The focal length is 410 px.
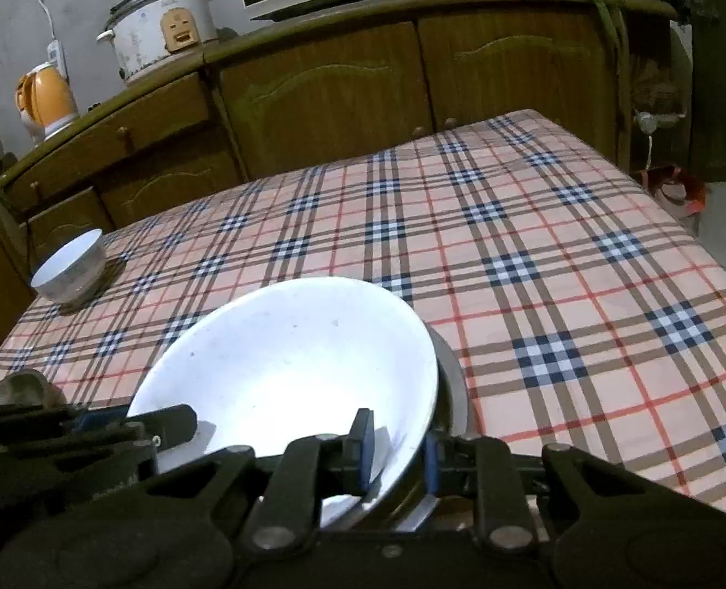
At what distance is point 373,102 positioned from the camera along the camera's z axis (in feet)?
2.21

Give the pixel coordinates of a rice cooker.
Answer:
(163, 30)

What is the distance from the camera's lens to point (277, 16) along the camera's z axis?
683 mm

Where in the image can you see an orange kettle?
[47,96]

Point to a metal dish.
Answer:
(452,386)

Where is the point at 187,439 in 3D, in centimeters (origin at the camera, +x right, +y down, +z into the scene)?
(-8.6, 6.9, 17.6)

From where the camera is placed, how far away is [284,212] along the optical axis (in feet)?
1.61

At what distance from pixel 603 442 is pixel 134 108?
0.89m

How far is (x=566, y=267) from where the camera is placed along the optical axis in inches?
11.46

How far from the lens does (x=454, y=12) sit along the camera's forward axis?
0.56 m

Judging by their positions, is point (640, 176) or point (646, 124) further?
point (640, 176)

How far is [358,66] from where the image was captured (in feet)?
2.08

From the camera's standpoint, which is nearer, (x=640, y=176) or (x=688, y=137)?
(x=640, y=176)

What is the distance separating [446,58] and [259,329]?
0.62 metres

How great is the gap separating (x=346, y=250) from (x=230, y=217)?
223 millimetres

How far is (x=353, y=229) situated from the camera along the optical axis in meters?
0.42

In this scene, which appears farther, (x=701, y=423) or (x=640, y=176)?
(x=640, y=176)

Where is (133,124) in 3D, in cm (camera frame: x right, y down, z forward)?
(-47.1, -35.2, 68.1)

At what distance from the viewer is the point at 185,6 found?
714 millimetres

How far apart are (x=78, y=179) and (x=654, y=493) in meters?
1.06
